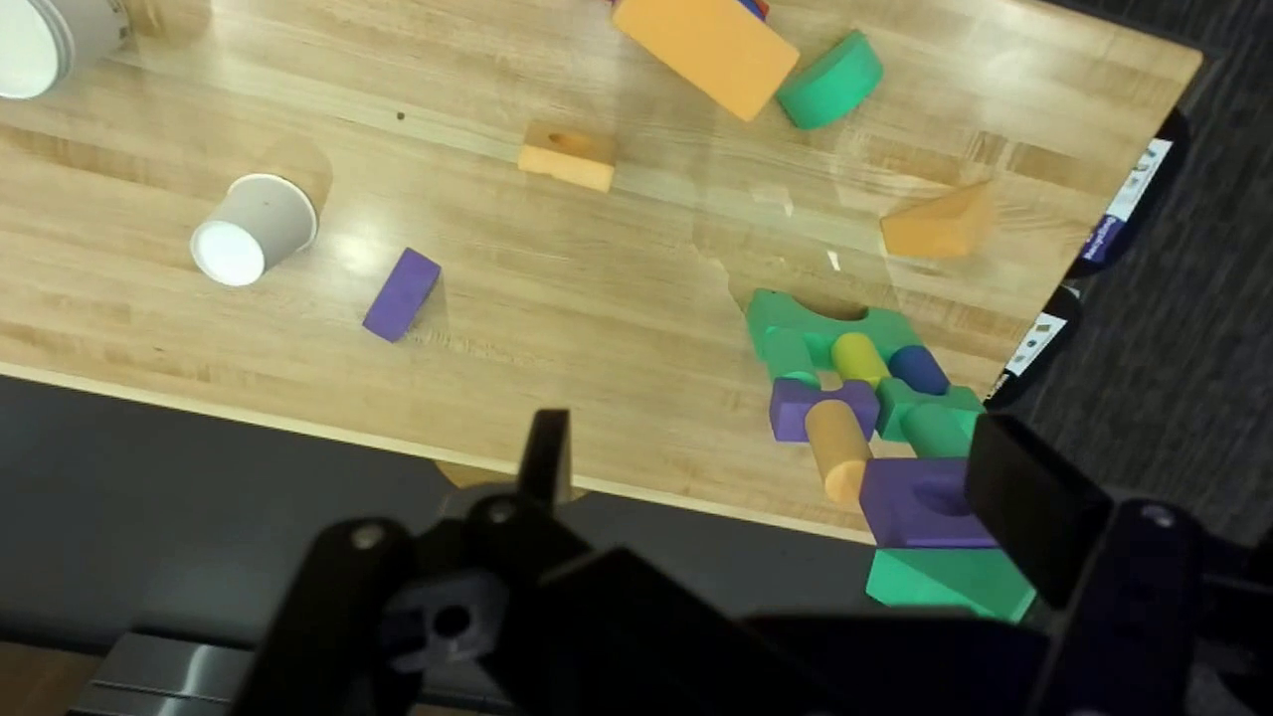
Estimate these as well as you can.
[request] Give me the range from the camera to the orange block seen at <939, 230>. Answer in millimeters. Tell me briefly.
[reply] About 642 mm from the camera.
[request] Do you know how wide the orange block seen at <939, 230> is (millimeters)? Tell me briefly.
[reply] About 54 mm across.
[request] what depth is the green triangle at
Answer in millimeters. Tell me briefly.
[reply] It's roughly 392 mm from the lens.
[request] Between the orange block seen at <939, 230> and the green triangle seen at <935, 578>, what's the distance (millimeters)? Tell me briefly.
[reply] Roughly 356 mm in a straight line.
